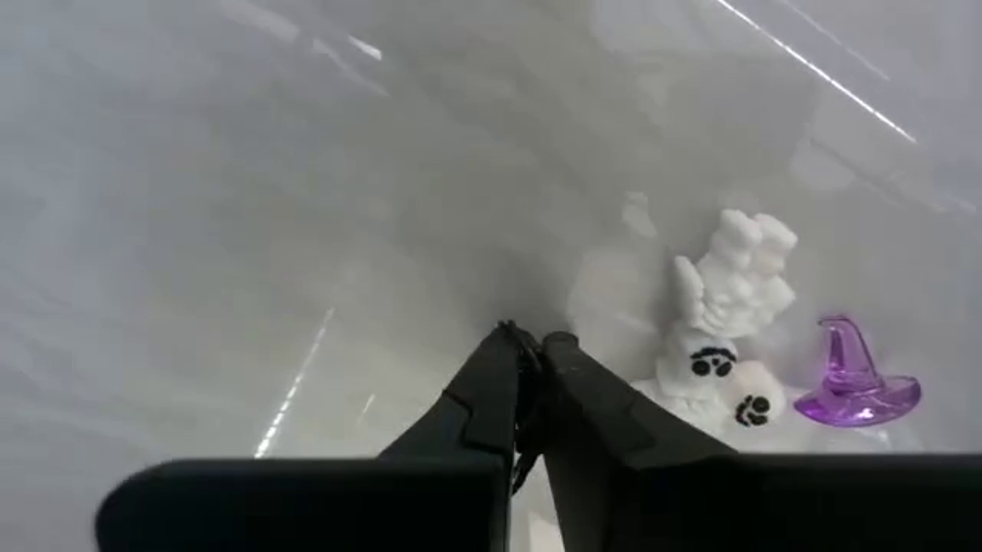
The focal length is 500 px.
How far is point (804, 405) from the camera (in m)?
0.11
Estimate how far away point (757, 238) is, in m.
0.09
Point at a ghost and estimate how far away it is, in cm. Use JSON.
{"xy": [721, 313], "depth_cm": 9.2}
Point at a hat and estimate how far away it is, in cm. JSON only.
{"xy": [855, 385], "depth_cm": 10.3}
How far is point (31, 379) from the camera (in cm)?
9.0
